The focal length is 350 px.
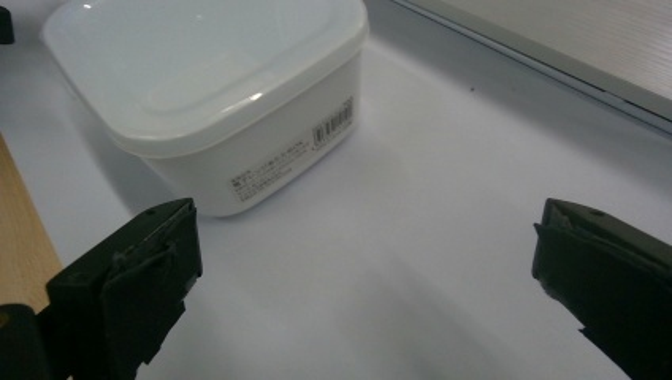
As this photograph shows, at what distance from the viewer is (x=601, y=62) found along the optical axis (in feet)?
0.60

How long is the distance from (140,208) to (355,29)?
13.5cm

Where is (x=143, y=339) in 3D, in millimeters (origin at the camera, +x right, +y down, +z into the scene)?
(-36, 28, 64)

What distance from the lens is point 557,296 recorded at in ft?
0.27

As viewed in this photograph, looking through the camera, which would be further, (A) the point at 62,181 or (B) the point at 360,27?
(A) the point at 62,181

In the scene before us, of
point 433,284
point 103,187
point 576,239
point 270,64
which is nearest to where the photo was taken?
point 576,239

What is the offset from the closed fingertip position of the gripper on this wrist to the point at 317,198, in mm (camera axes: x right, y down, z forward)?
(-17, -2, 57)

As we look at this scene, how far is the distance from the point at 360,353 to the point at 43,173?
0.20m

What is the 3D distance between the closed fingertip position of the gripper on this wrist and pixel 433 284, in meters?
0.06

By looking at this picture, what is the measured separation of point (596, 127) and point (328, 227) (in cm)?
15.0

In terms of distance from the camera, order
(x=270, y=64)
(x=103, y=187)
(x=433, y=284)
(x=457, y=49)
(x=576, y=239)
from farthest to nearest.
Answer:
1. (x=457, y=49)
2. (x=103, y=187)
3. (x=433, y=284)
4. (x=270, y=64)
5. (x=576, y=239)

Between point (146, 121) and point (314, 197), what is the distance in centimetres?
8.3

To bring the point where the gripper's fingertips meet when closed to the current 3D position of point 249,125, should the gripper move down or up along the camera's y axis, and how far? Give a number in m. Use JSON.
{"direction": "up", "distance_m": 0.030}

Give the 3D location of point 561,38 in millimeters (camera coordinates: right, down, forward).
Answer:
(129, -86, 195)

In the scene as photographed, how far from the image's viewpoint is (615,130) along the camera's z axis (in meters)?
0.18

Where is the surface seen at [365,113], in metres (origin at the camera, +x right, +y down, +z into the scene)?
(0.017, -0.044, 0.198)

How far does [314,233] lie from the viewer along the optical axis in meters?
0.16

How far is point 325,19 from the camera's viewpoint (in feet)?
0.46

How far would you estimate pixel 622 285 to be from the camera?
6.6 cm

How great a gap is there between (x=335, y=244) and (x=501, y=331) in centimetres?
7.5

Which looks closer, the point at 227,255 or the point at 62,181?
the point at 227,255

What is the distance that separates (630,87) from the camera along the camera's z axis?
0.569ft

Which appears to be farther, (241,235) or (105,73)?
(241,235)

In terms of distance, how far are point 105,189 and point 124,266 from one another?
14.6 cm

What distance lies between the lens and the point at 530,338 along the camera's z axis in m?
0.13

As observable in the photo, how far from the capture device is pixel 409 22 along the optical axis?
23.9 cm

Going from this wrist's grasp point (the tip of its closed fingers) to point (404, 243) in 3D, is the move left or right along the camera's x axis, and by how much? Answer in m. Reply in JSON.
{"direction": "right", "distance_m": 0.022}
